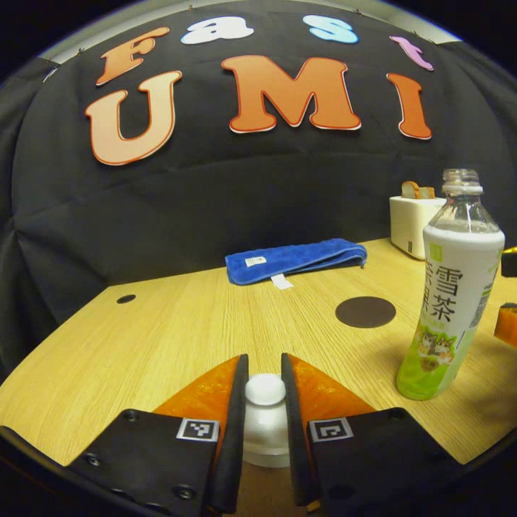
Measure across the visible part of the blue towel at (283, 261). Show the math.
True span ≈ 37.2 cm
Edges: (227, 271), (364, 248)
Span in the image = √((364 - 227)² + (271 - 248)²) = 139 px
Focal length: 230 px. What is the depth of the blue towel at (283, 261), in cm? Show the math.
Depth = focal length × true span / span in the image = 230 × 37.2 / 139 = 61.6 cm
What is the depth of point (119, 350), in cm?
32.0
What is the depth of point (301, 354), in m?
0.277
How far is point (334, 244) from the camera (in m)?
0.603
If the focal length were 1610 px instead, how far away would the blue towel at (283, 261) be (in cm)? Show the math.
Depth = focal length × true span / span in the image = 1610 × 37.2 / 139 = 430.9 cm
